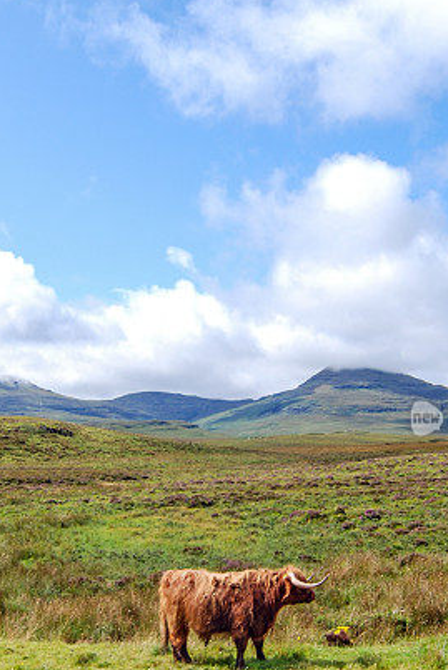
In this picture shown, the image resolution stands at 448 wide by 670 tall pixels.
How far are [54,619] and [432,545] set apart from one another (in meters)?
14.5

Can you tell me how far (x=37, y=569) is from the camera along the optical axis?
70.2ft

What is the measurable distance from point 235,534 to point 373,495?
11558mm

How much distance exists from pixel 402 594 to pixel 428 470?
32269 millimetres

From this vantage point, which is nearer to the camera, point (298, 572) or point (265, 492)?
point (298, 572)

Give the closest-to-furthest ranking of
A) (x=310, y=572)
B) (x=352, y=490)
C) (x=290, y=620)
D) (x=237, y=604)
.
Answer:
(x=237, y=604) → (x=290, y=620) → (x=310, y=572) → (x=352, y=490)

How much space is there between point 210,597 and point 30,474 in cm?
6400

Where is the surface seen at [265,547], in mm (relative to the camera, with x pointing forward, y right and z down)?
(24183, 1771, 9241)

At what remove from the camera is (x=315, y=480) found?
45054 mm

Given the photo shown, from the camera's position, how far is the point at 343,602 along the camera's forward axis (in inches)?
629

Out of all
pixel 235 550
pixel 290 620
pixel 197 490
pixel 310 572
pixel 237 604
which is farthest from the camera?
pixel 197 490

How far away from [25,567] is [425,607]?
1498cm

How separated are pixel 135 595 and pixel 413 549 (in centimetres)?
1105

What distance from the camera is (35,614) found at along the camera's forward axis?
15.2 meters

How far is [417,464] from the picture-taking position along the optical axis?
50.4 metres

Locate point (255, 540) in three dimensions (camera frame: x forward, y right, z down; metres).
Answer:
(25.68, 1.43, 9.50)

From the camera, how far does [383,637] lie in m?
12.7

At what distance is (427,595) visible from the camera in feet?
49.6

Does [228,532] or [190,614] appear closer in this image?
[190,614]

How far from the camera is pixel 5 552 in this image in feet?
80.3

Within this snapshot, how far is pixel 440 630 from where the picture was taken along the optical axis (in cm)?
1302

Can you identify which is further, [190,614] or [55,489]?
[55,489]

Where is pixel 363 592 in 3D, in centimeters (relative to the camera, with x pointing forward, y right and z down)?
(1650, 412, 770)
